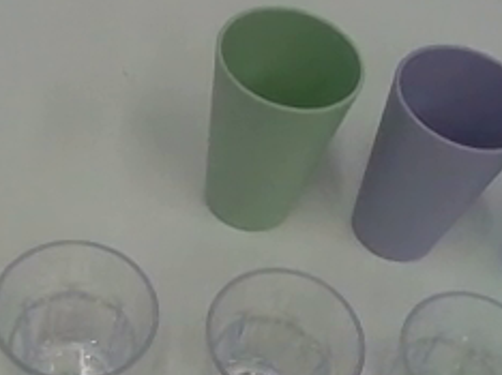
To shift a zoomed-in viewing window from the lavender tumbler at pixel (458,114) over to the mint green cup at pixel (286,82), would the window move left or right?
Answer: left
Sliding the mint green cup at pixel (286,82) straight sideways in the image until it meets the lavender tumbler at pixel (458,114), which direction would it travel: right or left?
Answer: right
